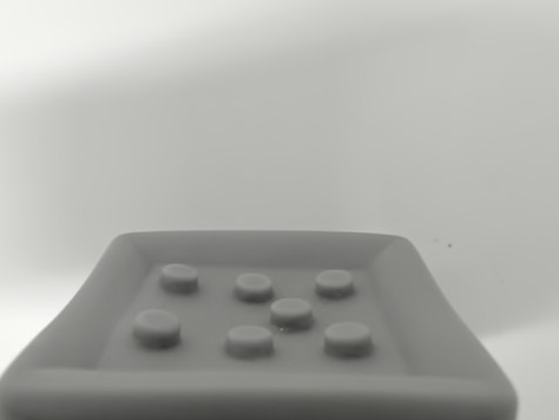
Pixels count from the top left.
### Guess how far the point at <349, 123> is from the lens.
14cm

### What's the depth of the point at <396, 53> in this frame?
13cm

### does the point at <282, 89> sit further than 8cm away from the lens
yes

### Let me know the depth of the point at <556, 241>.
14cm

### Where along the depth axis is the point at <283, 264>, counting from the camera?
10cm

